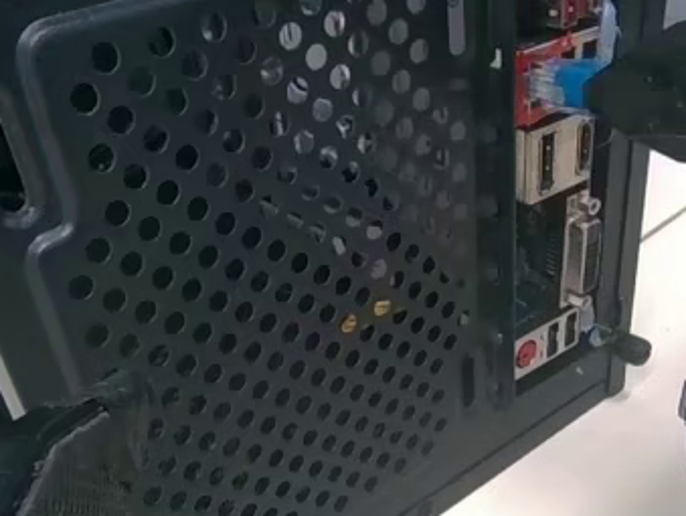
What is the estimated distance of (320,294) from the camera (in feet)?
0.602

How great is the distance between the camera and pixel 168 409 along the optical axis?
16.8 cm

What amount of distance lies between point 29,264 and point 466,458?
152mm

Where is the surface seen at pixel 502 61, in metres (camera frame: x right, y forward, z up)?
(0.038, 0.195, 0.047)

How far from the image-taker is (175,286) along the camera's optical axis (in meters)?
0.160

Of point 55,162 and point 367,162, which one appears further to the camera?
point 367,162

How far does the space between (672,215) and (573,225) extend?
0.568 ft

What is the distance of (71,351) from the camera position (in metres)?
0.151

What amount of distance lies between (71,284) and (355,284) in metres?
0.068

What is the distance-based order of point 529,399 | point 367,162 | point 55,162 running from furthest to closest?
point 529,399
point 367,162
point 55,162

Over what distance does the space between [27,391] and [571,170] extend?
0.156 m

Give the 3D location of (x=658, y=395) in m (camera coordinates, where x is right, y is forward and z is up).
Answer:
(0.115, 0.284, -0.050)

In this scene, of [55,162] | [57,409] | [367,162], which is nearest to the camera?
[57,409]

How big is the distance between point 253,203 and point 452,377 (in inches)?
3.54

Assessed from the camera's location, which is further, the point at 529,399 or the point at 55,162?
the point at 529,399

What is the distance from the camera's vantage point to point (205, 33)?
148 millimetres

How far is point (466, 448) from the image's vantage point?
24.2cm

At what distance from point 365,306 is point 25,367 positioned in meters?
0.080

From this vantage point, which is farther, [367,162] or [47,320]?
[367,162]

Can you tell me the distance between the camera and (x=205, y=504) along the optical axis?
18.5 cm

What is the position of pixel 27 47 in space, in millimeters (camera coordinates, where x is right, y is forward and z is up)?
(-50, 131, 33)

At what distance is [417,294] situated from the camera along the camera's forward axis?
0.205 m

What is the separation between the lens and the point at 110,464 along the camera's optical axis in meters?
0.088
